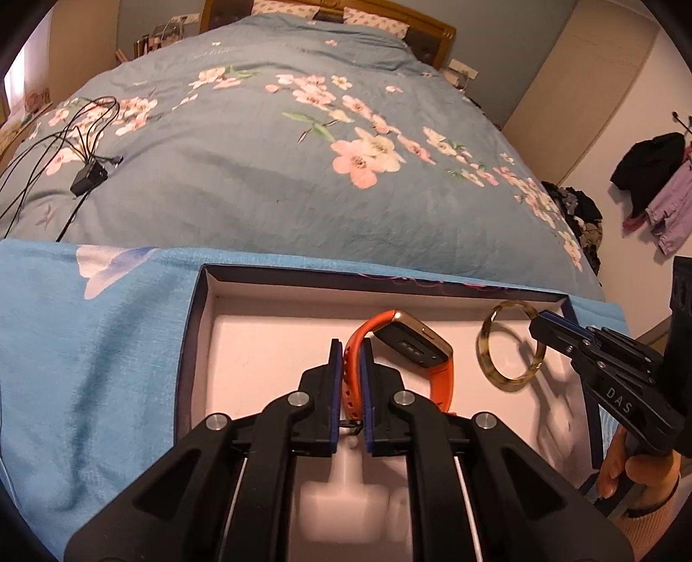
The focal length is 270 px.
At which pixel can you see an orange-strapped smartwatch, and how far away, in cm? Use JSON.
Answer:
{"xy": [402, 350], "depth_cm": 13.6}

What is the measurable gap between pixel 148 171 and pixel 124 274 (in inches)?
8.04

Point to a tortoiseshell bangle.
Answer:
(510, 346)

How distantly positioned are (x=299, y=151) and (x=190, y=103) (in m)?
0.24

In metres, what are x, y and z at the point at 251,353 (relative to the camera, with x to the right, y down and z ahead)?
(-0.050, 0.038, 0.125)

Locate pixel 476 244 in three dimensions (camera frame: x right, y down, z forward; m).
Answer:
(0.187, -0.051, 0.357)

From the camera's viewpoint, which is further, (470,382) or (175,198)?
(175,198)

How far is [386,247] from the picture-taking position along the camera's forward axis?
32.0 centimetres

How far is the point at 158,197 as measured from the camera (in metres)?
0.23

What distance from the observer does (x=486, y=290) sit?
0.16 meters

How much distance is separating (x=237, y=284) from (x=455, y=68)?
2.32 meters

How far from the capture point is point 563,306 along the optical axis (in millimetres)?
196

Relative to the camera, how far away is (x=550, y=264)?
42.7cm

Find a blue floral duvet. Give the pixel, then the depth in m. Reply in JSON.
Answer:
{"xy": [280, 151], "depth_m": 0.290}

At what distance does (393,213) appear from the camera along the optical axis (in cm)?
32.1

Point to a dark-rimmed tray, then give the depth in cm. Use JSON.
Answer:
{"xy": [190, 346], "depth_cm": 9.6}

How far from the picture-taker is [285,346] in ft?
0.44

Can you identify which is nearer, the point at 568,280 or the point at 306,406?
the point at 306,406

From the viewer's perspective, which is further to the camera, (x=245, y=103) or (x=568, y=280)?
(x=568, y=280)

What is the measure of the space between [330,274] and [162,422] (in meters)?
0.12

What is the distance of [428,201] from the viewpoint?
352 millimetres

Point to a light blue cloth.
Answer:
[86,346]
